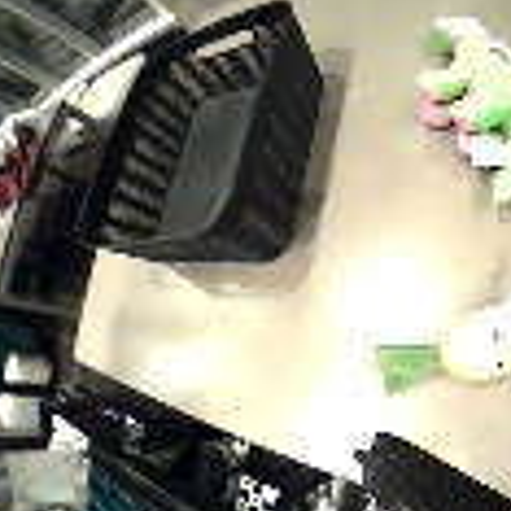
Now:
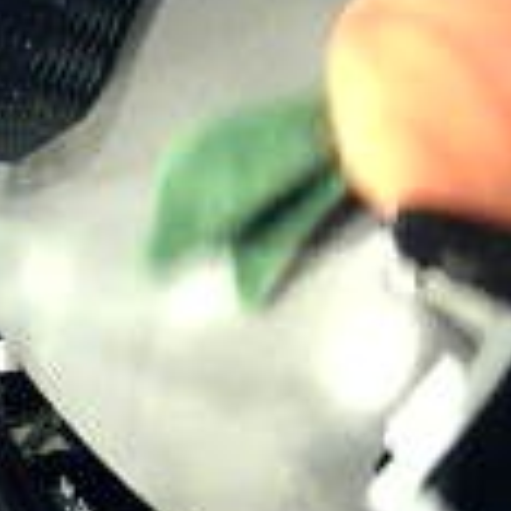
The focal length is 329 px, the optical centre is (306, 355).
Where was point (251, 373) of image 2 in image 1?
[405, 395]
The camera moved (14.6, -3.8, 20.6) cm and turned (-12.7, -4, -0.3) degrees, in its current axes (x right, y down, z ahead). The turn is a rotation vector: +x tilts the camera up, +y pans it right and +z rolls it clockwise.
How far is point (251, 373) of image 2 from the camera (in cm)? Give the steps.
In image 1: (405, 395)
Lens distortion: small
Corrected for the turn = (405, 395) rotated by (12.7, 4, 0.3) degrees = (430, 322)
Disparity in x = 430 - 251 = 179 px
Pixels from centre = 430 - 306 = 124 px
Depth = (focal length * move right - pixels from centre * move ahead) / disparity = (329 * 14.6 - 124 * 20.6) / 179 = (4803.4 - 2554.4) / 179 = 2249 / 179 = 12.6 cm
